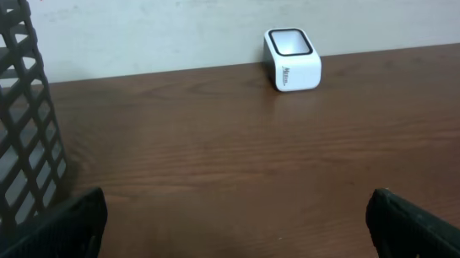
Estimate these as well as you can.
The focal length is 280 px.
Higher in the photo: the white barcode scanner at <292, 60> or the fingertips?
The white barcode scanner at <292, 60>.
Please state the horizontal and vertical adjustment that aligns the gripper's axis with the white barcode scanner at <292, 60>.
Right 0.102 metres / down 0.069 metres.
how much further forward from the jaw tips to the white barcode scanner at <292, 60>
0.405 metres.
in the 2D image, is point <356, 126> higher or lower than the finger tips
Higher.
